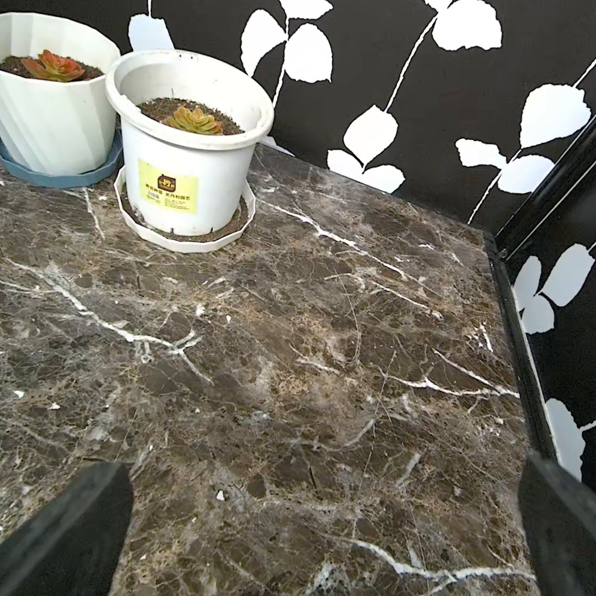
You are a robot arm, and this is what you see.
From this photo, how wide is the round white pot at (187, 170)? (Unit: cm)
15.4 cm
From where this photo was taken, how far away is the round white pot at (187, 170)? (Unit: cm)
40.4 cm
